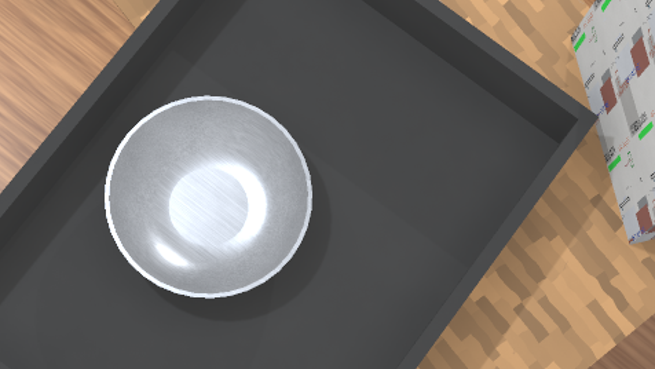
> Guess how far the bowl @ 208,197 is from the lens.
131 centimetres
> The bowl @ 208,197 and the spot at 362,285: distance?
13 centimetres
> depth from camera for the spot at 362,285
131 centimetres
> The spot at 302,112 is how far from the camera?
133 centimetres
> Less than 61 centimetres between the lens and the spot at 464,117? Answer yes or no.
no
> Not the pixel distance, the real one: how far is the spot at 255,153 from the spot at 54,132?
15 centimetres
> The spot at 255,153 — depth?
131 centimetres
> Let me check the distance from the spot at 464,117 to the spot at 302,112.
12 centimetres
